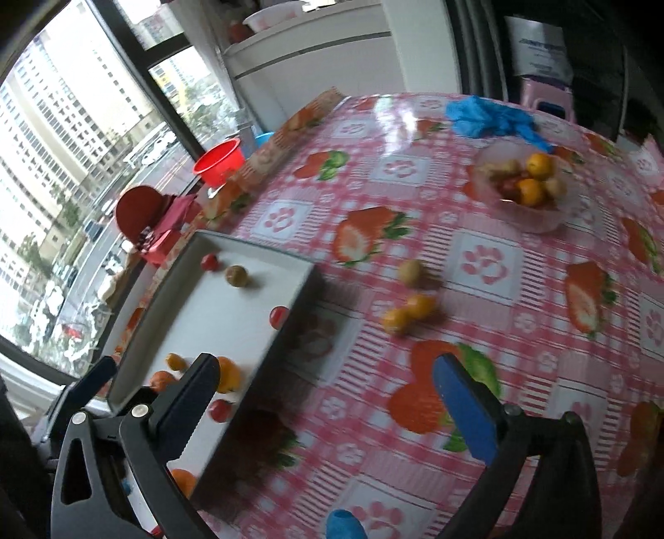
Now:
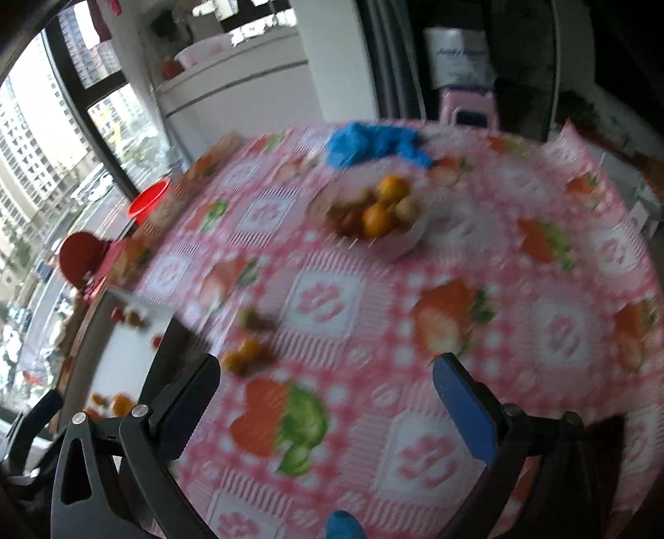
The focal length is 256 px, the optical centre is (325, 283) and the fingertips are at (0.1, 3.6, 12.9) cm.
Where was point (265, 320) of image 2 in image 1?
[428, 276]
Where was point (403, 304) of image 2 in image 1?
[555, 277]
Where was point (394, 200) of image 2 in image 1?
[543, 177]
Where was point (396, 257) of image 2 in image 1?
[544, 232]
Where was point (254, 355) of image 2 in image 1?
[423, 314]
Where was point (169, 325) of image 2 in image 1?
[308, 272]
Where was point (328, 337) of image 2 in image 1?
[497, 301]
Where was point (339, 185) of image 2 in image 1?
[491, 152]
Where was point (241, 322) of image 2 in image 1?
[399, 276]
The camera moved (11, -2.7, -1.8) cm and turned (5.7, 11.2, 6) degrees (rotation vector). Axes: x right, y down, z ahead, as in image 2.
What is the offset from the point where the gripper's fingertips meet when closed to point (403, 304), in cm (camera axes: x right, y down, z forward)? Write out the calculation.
Match in image 1: (555, 277)
Lens distortion: too large to triangulate
Estimated depth ≈ 22.7 cm
Right of the camera ≈ 7.2 cm
Down from the camera ≈ 1.9 cm
Offset = (right, down, depth) − fingertips = (7.2, 1.9, 22.7) − (0.1, 3.6, 12.9) = (7.1, -1.7, 9.8) cm
Would closing now pinch that exact spot? no
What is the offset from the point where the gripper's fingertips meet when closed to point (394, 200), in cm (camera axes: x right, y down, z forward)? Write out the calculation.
Match in image 1: (543, 177)
Lens distortion: too large to triangulate
Estimated depth ≈ 25.0 cm
Right of the camera ≈ 7.2 cm
Down from the camera ≈ -8.7 cm
Offset = (right, down, depth) − fingertips = (7.2, -8.7, 25.0) − (0.1, 3.6, 12.9) = (7.1, -12.3, 12.1) cm
Would closing now pinch that exact spot? no
